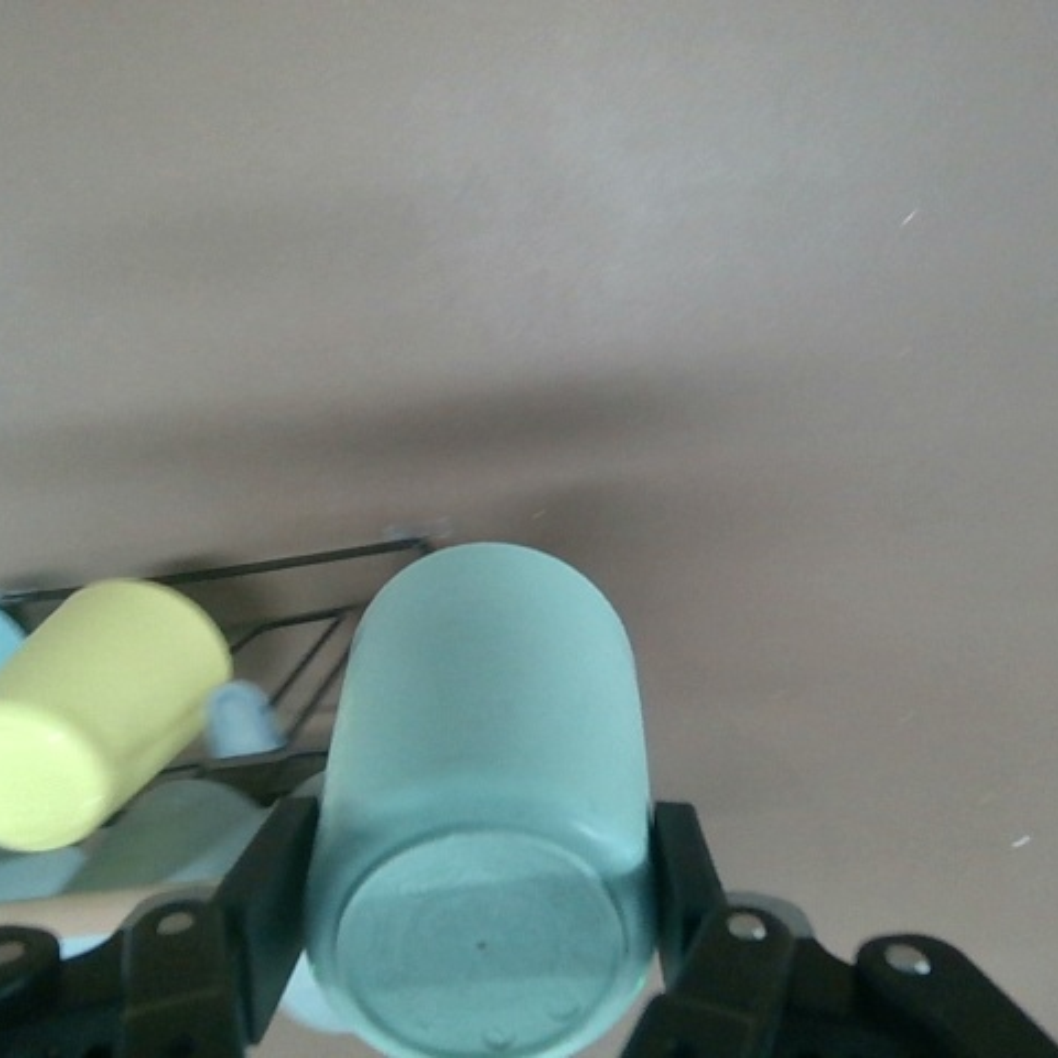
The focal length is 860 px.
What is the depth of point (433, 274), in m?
0.38
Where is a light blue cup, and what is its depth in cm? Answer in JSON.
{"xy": [481, 915], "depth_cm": 13.3}
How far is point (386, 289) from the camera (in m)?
0.38
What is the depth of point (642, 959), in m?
0.14
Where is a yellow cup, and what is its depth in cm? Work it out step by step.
Pixel: (89, 710)
Edge pixels: (15, 652), (144, 781)
Size in pixels = √((144 - 15)² + (781 - 652)²) = 182 px
Real size ≈ 6.4 cm
Depth = focal length × real size / size in pixels = 860 × 6.4 / 182 = 30.2 cm
